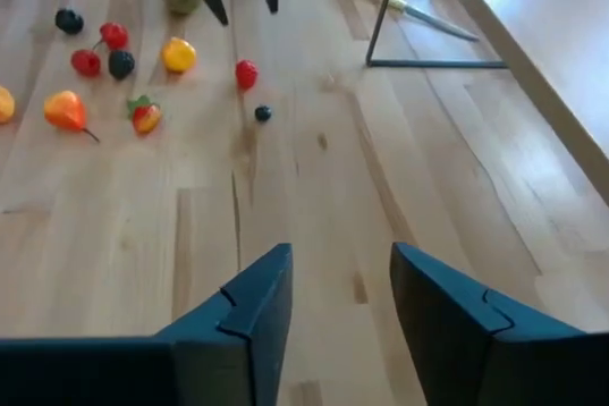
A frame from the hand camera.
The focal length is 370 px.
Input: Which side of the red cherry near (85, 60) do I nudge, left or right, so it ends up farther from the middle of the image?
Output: right
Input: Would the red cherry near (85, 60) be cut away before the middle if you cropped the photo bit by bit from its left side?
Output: yes
